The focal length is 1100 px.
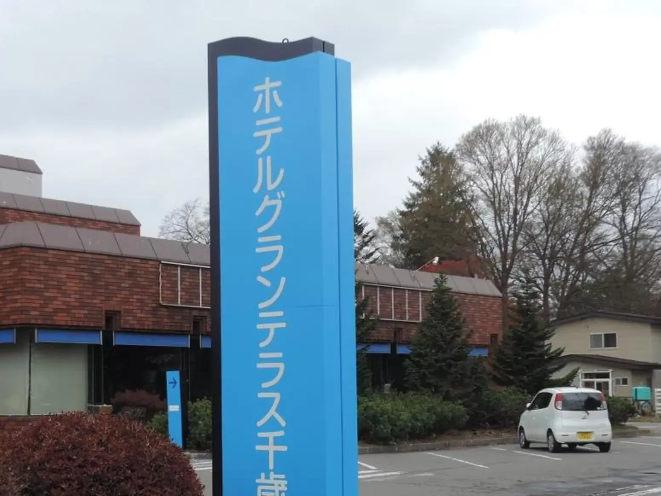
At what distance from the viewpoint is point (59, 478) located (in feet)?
21.7

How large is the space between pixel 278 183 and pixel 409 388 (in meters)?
26.3

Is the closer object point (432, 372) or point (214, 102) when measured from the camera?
point (214, 102)

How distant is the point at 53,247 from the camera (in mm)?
26356

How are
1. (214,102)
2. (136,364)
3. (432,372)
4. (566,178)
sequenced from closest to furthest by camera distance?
1. (214,102)
2. (136,364)
3. (432,372)
4. (566,178)

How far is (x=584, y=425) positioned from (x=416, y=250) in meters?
34.6

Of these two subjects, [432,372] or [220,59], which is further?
[432,372]

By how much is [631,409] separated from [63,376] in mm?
22290

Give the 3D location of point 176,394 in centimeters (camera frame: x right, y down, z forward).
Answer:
(-291, 276, 2061)

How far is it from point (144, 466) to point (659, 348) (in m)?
56.9

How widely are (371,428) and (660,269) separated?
39.7 meters

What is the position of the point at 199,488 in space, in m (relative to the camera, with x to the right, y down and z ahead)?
(-0.89, 1.62, 7.34)

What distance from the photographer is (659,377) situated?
6054 centimetres

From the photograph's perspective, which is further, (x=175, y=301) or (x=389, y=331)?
(x=389, y=331)

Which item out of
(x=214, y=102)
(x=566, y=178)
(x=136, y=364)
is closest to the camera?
(x=214, y=102)

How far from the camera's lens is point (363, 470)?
22.4m

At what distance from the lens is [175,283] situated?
2914 cm

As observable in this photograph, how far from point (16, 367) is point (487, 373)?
15590 mm

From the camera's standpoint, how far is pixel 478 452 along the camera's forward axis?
28442 millimetres

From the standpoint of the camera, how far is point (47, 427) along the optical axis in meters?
7.06

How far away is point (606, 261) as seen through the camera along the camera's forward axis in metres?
59.6

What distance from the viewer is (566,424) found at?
28227mm

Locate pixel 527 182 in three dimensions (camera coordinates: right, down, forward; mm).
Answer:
(9676, -3190, 55238)
